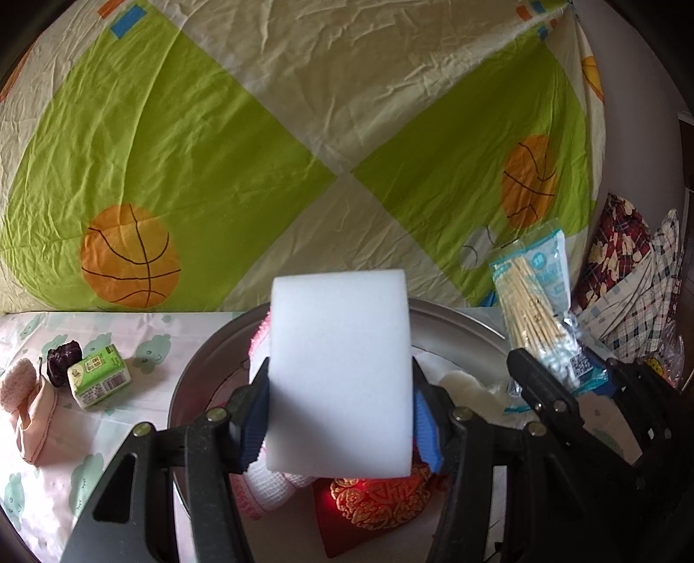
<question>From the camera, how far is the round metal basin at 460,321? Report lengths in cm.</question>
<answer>24.4 cm.</answer>
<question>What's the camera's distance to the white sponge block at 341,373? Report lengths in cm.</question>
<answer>9.7 cm.</answer>
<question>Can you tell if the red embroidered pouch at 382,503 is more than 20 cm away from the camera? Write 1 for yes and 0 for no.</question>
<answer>0</answer>
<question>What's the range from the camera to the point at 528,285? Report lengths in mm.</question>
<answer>139 mm.</answer>
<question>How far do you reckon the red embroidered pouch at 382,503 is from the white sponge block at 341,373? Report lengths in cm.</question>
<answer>8.7 cm.</answer>
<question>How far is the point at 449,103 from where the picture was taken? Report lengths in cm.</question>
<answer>22.2 cm.</answer>
